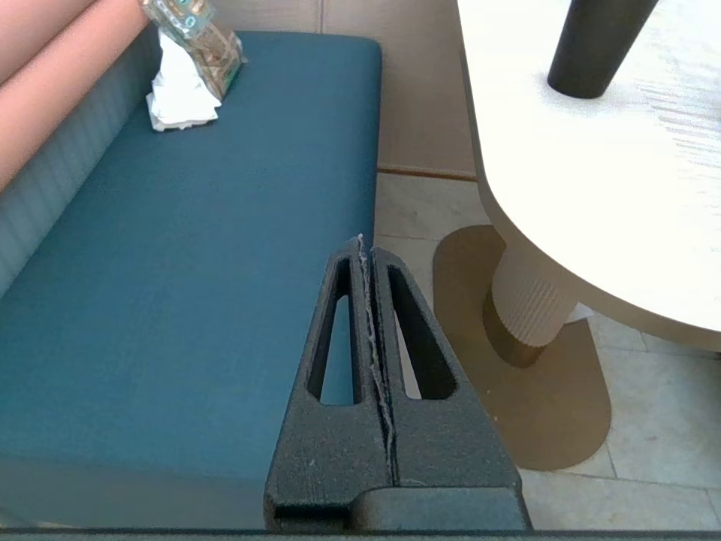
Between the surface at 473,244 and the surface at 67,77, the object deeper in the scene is the surface at 473,244.
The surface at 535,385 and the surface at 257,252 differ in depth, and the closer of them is the surface at 257,252.
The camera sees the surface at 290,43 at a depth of 1.3 m.
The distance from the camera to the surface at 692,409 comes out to 1.2 m.
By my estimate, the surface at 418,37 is 1.4 m from the camera.
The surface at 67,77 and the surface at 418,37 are 1.0 m apart.
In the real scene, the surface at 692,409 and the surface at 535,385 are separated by 0.4 m, point to point.
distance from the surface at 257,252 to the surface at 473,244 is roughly 0.9 m
